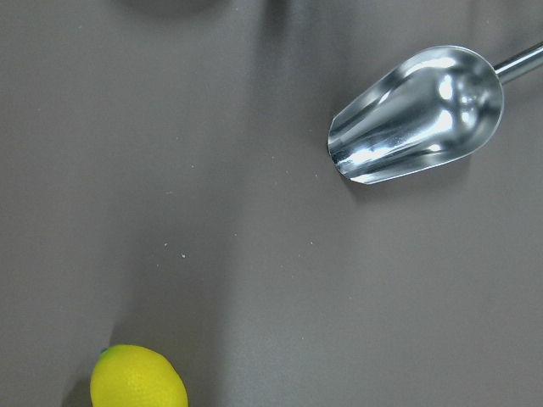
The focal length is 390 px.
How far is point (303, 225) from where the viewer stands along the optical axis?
14.41 inches

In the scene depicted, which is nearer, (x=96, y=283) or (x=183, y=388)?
(x=183, y=388)

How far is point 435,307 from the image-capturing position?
0.364 meters

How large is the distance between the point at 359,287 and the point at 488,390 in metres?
0.153

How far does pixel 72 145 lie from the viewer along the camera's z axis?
1.199ft

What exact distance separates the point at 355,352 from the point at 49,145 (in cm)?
34.3

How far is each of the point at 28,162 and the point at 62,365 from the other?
18.9 cm

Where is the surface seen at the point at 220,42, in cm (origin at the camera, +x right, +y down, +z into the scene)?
(-4.9, -15.2, 37.4)

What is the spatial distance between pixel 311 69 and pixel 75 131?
0.230 meters

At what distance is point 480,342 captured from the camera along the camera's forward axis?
1.193 ft

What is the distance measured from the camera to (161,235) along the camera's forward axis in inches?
14.29

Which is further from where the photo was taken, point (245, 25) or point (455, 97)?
point (245, 25)

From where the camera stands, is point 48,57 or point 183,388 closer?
point 183,388

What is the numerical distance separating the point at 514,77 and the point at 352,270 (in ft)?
0.726

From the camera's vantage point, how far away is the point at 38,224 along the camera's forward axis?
0.361 meters

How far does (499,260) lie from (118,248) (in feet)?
1.169

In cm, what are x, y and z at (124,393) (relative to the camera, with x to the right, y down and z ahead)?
(-11.3, 14.8, 30.0)

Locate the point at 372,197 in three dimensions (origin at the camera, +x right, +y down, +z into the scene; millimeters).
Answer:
(95, -4, 369)

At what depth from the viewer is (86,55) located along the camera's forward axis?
37.0 centimetres

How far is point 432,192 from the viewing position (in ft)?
1.214

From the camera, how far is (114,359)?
0.314m
